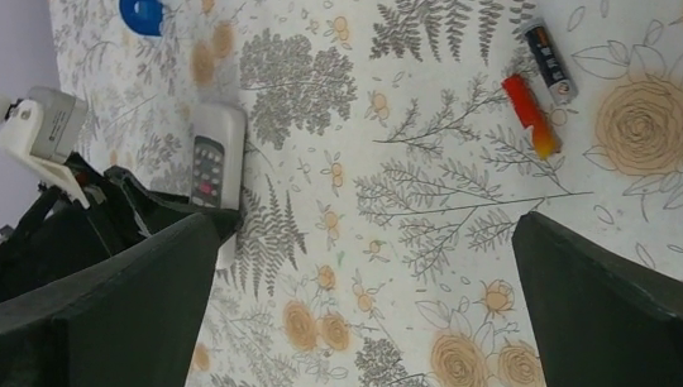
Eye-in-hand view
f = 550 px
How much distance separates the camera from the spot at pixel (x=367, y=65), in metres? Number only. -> 0.337
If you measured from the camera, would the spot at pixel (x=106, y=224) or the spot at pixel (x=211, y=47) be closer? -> spot at pixel (x=106, y=224)
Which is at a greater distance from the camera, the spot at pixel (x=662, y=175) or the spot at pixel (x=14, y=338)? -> spot at pixel (x=662, y=175)
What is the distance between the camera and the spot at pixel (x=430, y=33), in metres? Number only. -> 0.300
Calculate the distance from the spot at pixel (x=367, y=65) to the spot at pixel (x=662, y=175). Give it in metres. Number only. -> 0.180
